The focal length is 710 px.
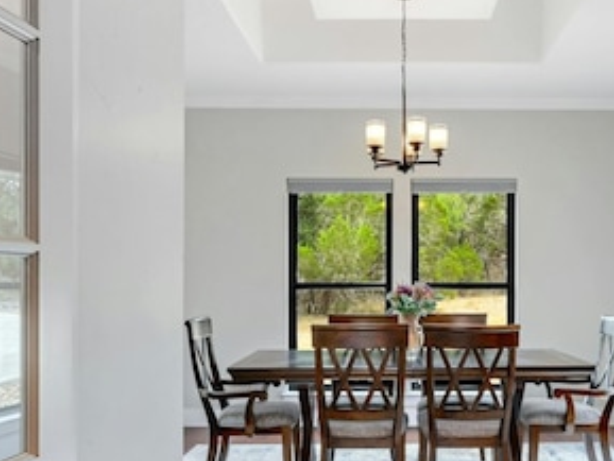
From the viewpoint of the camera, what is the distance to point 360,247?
585 centimetres

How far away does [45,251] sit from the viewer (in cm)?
131

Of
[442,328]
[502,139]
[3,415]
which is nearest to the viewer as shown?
[3,415]

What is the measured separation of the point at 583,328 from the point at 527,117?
178 centimetres

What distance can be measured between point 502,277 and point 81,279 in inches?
182

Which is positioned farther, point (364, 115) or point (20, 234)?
point (364, 115)

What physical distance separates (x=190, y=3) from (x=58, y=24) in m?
2.76

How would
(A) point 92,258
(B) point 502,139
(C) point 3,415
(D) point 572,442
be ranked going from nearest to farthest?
(C) point 3,415
(A) point 92,258
(D) point 572,442
(B) point 502,139

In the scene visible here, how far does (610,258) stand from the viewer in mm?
5543

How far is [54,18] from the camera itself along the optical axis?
137cm

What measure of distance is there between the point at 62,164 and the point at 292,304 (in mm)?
4555

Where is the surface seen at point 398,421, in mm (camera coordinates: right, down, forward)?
(458, 956, 3458)

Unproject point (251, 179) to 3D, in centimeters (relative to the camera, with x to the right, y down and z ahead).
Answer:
(-42, -40, 594)

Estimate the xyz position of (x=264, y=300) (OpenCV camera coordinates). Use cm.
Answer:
(-33, 58, 586)

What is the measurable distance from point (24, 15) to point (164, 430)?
1.27 m

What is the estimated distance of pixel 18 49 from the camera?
1304 millimetres

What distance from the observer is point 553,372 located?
3499 mm

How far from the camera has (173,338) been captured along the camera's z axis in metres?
2.28

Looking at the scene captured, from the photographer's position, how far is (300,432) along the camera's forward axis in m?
3.94

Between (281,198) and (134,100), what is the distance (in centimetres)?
396

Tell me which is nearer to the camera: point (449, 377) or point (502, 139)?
point (449, 377)

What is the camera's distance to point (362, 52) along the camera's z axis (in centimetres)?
502
